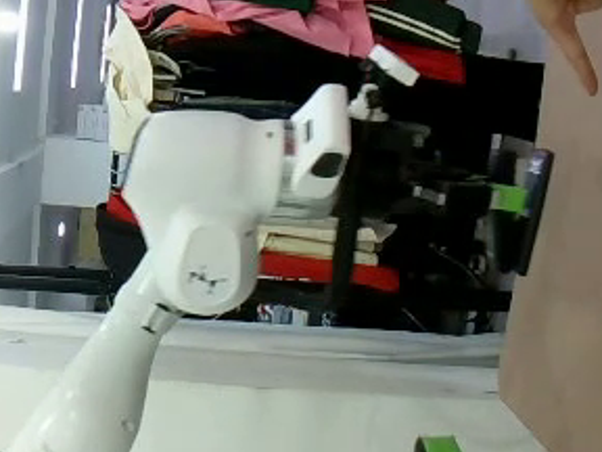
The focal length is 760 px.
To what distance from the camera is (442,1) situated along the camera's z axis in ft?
6.422

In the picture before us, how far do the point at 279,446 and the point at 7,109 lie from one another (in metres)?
2.994

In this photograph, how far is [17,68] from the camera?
409.3 cm

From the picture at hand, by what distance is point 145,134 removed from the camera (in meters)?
0.602

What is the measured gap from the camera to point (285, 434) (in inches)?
71.37

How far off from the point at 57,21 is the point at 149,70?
3.278m

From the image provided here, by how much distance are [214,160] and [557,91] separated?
501 millimetres

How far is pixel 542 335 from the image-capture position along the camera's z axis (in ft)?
2.930

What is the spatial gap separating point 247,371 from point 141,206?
1353 mm

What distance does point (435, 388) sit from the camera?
1995mm

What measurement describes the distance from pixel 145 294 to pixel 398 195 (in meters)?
0.229

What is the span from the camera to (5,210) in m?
4.201

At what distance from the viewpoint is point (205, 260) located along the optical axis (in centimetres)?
61.1

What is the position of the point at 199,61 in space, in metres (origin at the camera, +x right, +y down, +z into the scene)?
(-0.243, -0.403, 1.815)

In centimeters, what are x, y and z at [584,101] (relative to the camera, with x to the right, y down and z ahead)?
(33.1, -14.3, 83.1)

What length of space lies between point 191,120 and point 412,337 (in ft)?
6.133

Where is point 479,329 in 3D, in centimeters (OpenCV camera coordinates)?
(69.4, 39.2, 284.9)

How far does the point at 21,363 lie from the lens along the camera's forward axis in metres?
1.553
